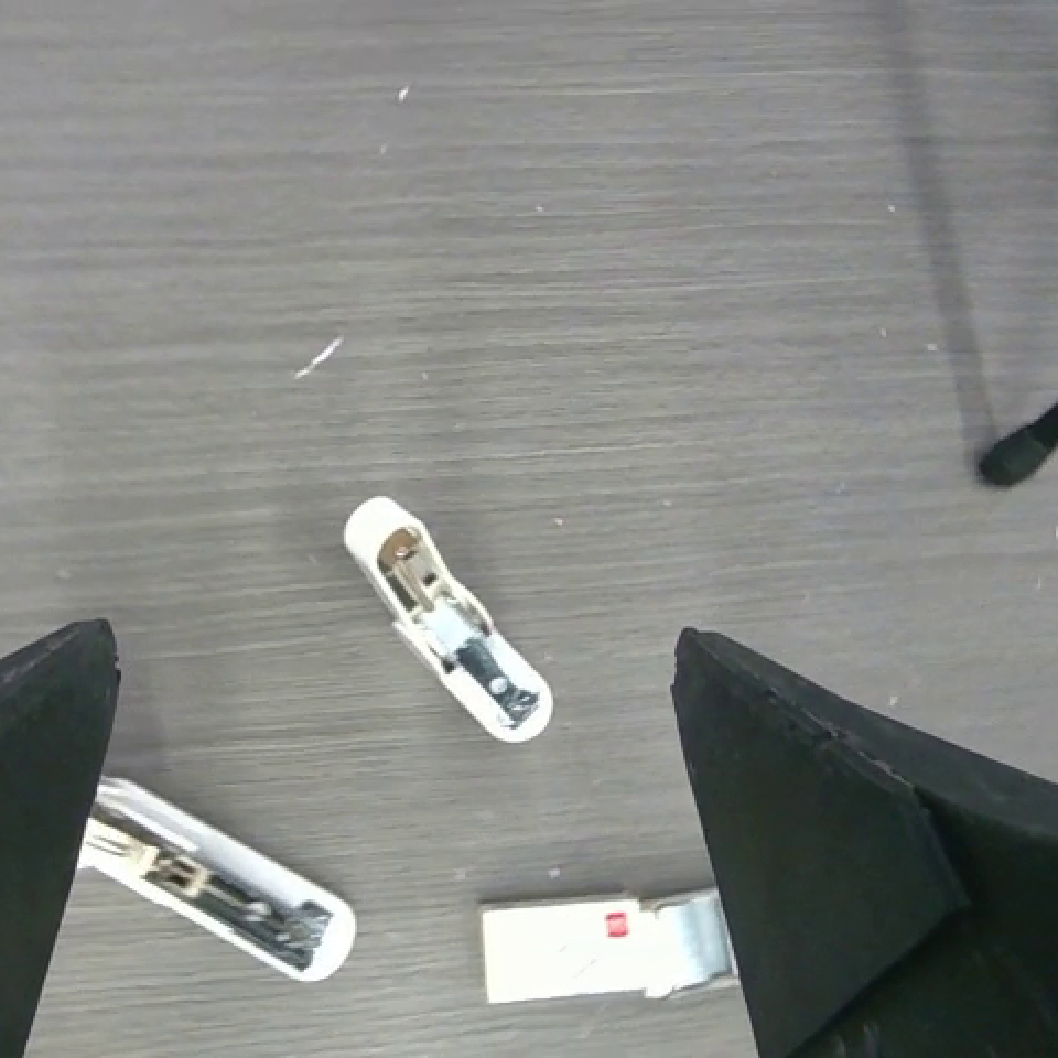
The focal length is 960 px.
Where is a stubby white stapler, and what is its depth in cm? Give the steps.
Location: (452, 638)
Opposite edges: (410, 649), (474, 600)
Size in pixels = √((474 - 410)² + (649 - 600)²) = 81 px
True size ≈ 2.9 cm
Distance = focal length × true size / size in pixels = 960 × 2.9 / 81 = 34.4 cm
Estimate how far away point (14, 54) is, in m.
0.391
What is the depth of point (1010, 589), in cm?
38.1
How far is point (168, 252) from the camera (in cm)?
38.1
